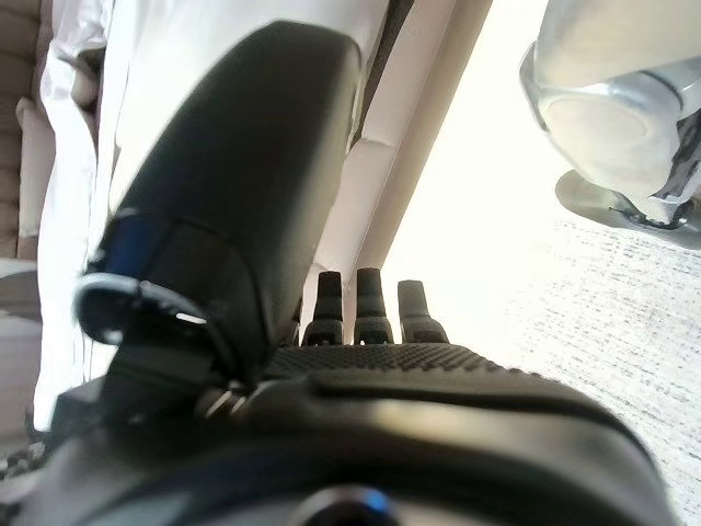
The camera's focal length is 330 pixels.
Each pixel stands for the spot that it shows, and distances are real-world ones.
The distance separating the spot at (596, 127) and the spot at (600, 89) is roughly 3.7 centimetres.
The distance separating the spot at (473, 212) and the spot at (75, 261) is roughly 84.1 centimetres.
The distance separating the spot at (477, 320) and the spot at (668, 421) is roughly 27.1 centimetres.
The depth at the spot at (477, 320) is 61.0 centimetres.
The camera sees the spot at (473, 212) at a depth of 63.1 centimetres.
Along the camera's viewing axis, the spot at (75, 261) is 72.6 centimetres out.
Comparing how far the spot at (80, 197) and the spot at (668, 421) are from the camera, the nearer is the spot at (668, 421).
In camera coordinates, the spot at (600, 89) has a depth of 20.6 centimetres.
